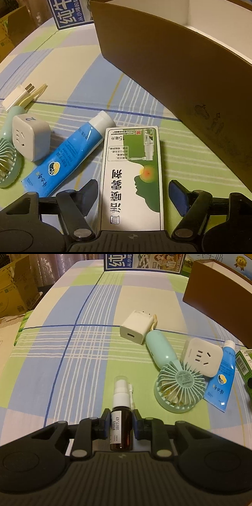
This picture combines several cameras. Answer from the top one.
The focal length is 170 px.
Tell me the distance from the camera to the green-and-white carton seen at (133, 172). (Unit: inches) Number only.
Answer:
5.2
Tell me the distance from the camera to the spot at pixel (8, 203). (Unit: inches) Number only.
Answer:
6.6
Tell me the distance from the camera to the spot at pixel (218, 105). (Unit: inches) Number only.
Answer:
5.3
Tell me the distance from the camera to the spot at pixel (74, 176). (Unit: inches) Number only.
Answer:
7.2
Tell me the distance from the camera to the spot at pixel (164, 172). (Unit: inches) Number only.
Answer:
6.9
